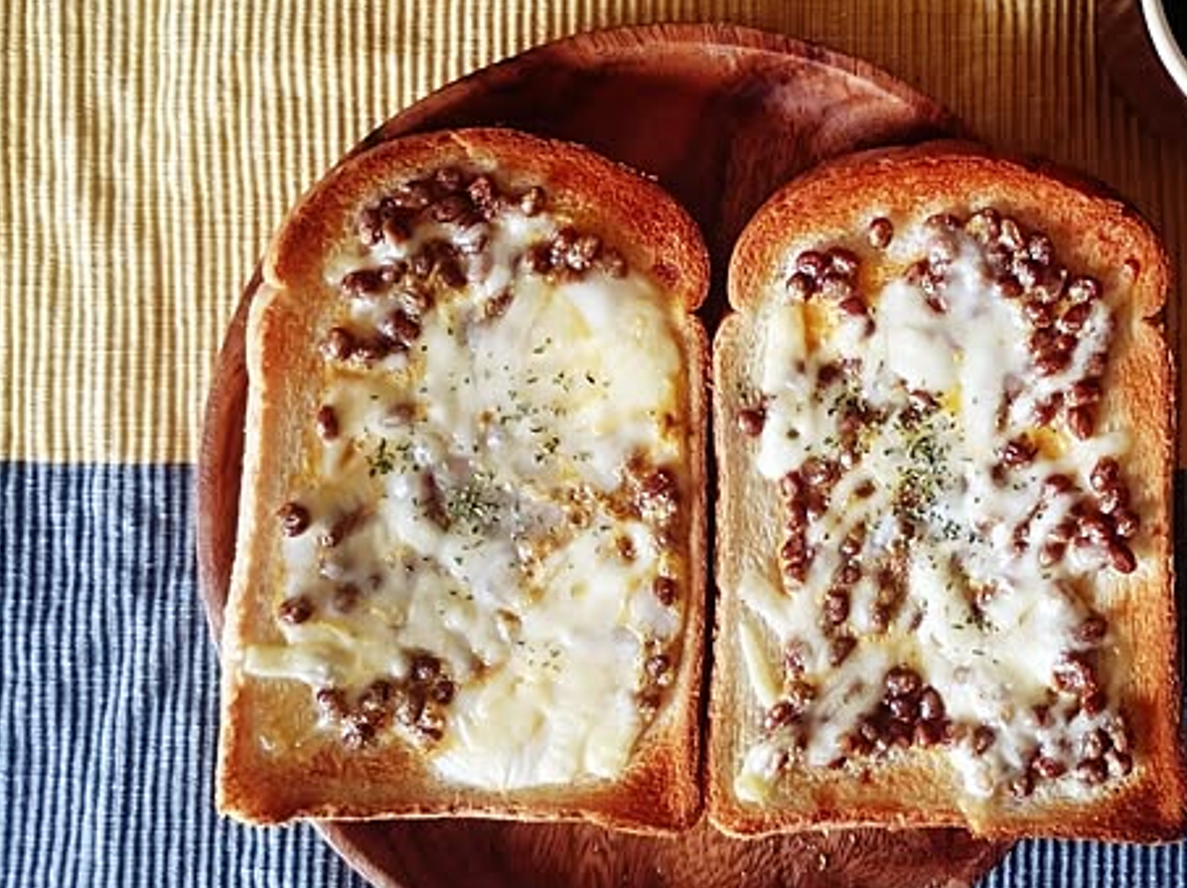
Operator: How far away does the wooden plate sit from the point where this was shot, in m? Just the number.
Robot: 0.576
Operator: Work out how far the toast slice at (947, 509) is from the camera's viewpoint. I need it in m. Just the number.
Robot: 0.556
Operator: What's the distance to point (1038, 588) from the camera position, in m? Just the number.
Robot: 0.554
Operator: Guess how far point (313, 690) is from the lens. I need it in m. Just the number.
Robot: 0.552
